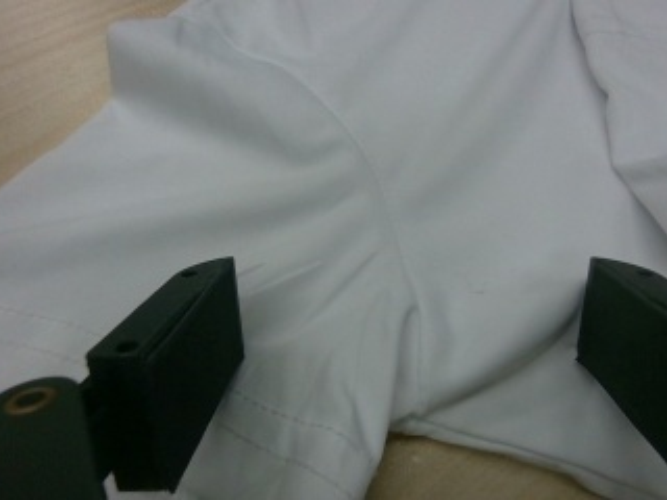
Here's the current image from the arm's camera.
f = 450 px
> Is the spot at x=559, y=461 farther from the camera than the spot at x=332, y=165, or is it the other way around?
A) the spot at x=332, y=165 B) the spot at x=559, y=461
A
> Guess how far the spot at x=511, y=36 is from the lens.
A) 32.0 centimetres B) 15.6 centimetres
B
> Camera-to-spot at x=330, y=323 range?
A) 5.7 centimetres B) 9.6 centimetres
B
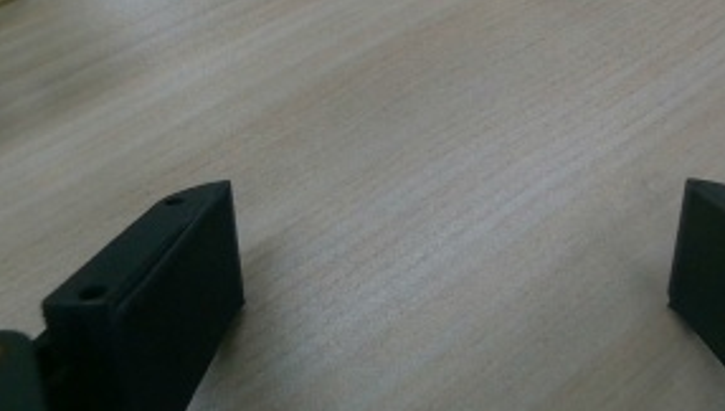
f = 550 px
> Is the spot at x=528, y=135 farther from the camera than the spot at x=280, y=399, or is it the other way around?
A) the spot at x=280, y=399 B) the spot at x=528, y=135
B
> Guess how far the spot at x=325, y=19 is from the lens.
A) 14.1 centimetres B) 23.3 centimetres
A
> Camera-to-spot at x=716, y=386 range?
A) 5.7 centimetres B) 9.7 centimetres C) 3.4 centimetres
B
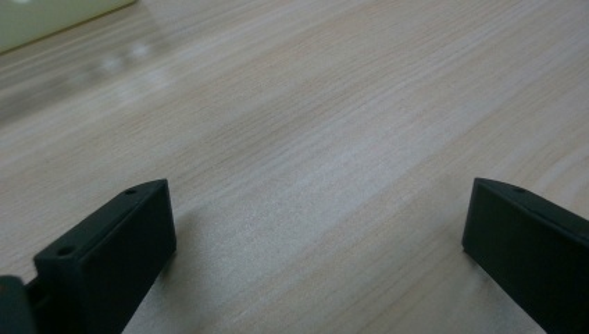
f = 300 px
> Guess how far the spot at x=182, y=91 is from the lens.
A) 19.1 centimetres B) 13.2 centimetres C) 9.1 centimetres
B
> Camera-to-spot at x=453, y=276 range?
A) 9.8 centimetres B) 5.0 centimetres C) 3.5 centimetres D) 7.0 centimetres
A
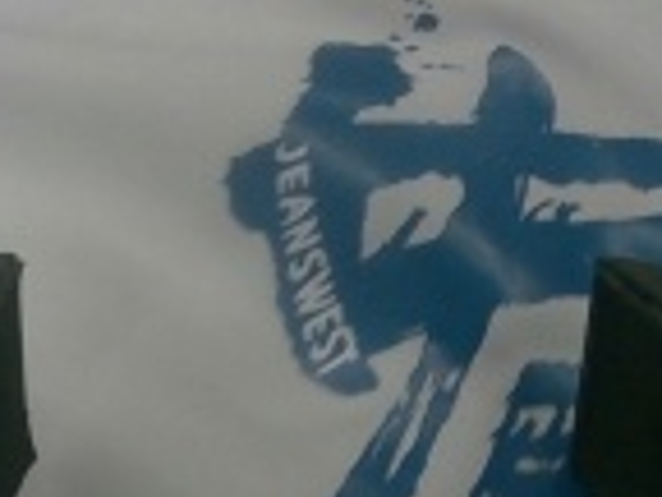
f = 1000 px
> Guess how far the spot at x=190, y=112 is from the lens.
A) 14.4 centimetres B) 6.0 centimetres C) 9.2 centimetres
A
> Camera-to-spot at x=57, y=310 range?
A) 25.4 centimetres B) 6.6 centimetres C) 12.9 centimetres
C
